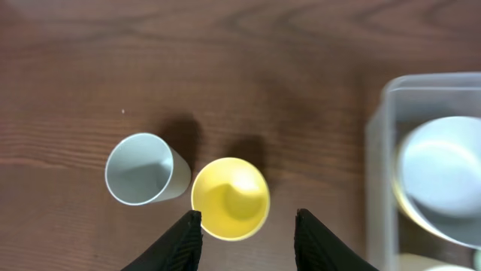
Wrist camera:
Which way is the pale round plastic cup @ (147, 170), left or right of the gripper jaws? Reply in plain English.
Relative to my fingers, the pale round plastic cup @ (147, 170) is on my left.
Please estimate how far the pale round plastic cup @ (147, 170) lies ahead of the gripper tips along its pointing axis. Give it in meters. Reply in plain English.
The forward offset of the pale round plastic cup @ (147, 170) from the gripper's fingertips along the gripper's axis is 0.191 meters.
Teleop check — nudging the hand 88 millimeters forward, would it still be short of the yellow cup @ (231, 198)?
yep
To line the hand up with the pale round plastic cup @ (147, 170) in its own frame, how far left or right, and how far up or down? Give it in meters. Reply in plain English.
The sideways and vertical offset from the gripper's axis to the pale round plastic cup @ (147, 170) is 0.122 meters to the left and 0.106 meters down.
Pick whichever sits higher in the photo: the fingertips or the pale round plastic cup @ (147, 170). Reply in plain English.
In the photo, the pale round plastic cup @ (147, 170) appears higher than the fingertips.
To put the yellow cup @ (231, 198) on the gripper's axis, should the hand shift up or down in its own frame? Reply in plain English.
In the tool frame, pointing straight at the yellow cup @ (231, 198) requires the gripper to move down.
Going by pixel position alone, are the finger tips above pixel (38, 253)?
Yep.
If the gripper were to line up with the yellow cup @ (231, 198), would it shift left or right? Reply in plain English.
To grasp the yellow cup @ (231, 198), the jaws have to slide left.
